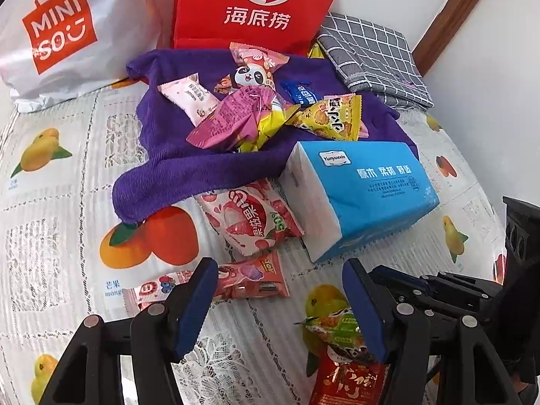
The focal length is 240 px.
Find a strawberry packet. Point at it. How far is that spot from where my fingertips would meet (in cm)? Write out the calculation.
Where the fingertips would meet: pixel (279, 263), depth ≈ 13.1 cm
Strawberry packet: pixel (249, 218), depth ≈ 19.1 cm
Ahead = object depth − fingertip depth = 19.1 − 13.1 = 6.0 cm
Right of the fingertips ≈ -2.4 cm
Down from the fingertips ≈ -2.0 cm
Distance = √(ahead² + right² + down²) = √(6.0² + (-2.4)² + (-2.0)²) = 6.8 cm
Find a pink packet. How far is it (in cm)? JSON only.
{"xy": [253, 280], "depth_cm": 15.4}
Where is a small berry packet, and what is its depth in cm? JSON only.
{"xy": [152, 290], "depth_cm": 12.4}
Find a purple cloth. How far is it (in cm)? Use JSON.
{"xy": [168, 164], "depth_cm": 16.5}
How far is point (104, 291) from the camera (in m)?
0.13
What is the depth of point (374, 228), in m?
0.18
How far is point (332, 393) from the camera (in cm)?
12.5
